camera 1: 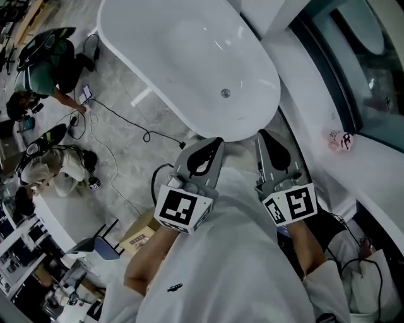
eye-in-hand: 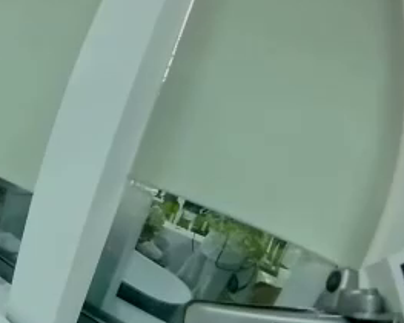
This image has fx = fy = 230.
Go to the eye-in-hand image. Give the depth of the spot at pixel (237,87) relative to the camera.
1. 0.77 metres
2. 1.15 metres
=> 1.
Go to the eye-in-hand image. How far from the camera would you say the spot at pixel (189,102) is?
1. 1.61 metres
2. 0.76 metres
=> 2.
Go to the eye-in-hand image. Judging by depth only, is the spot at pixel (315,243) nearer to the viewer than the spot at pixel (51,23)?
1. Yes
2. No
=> 1.
